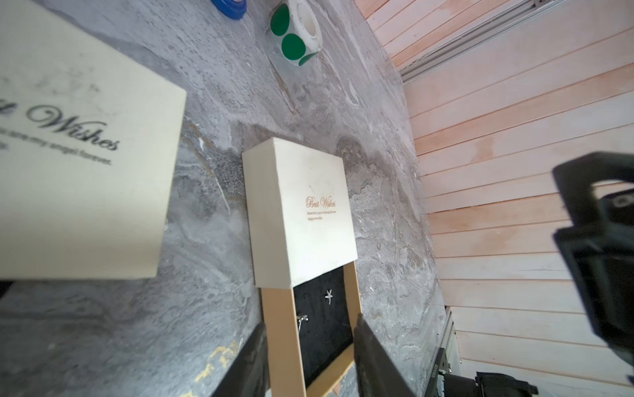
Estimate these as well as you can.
Input: Pixel column 540, row 214 from pixel column 331, row 137, distance, in meters?
Output: 0.651 m
Input: Report the point-to-point distance between pixel column 48, row 219 and the cream sleeve at column 301, row 213. (Unit: meters)
Output: 0.113 m
Input: Measure pixel column 259, row 298 to pixel column 224, row 299, straight line. (Unit: meters)
Output: 0.026 m
Input: Has pixel column 259, row 298 got more than 0.3 m of space between it and the camera?
Output: no
Input: What is the direct line distance between pixel column 489, row 382 and pixel column 459, row 245, in meters?
Output: 0.369 m
